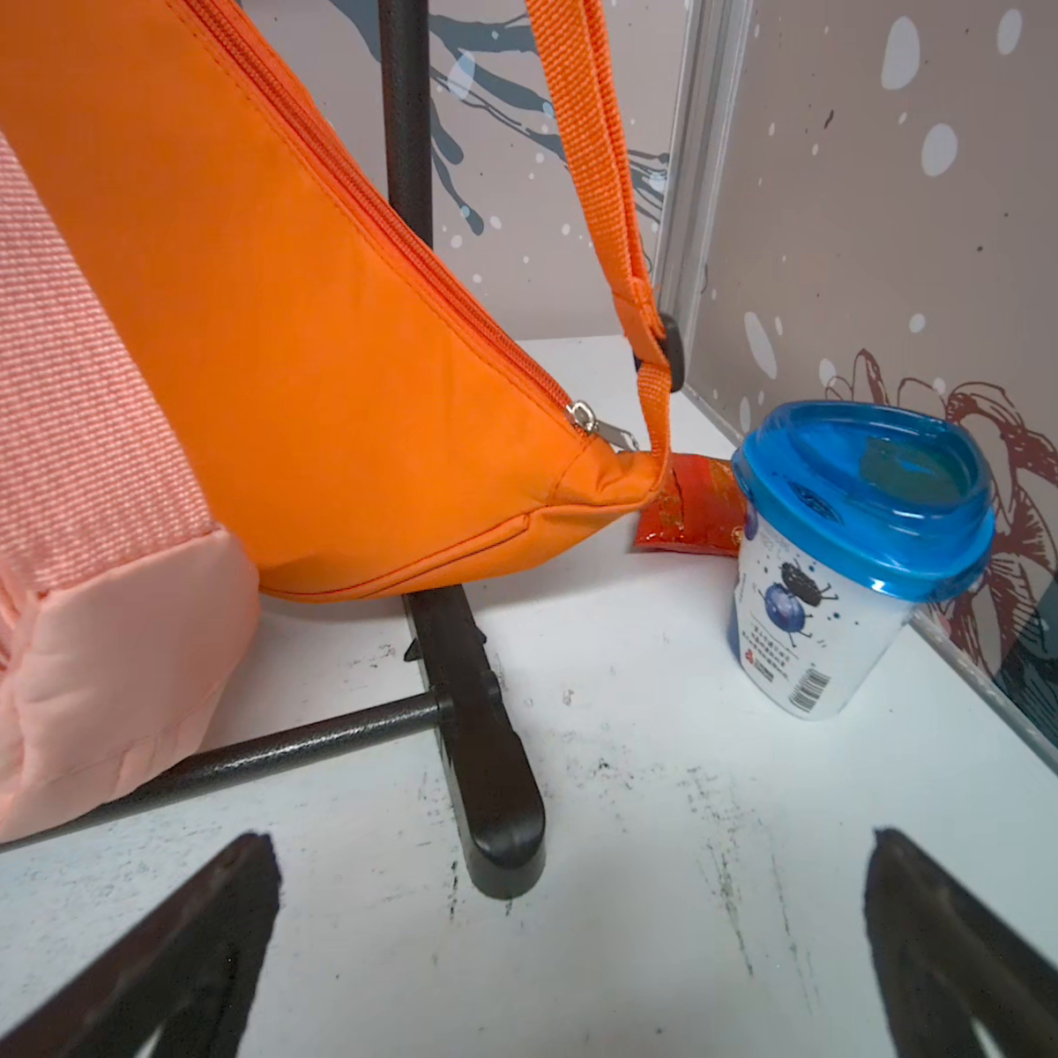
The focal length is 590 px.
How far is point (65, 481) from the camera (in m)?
0.118
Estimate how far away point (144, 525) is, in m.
0.129
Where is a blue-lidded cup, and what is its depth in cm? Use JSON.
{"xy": [870, 519], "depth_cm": 20.8}
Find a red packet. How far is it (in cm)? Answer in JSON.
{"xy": [694, 519], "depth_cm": 34.5}
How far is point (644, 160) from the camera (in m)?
0.559
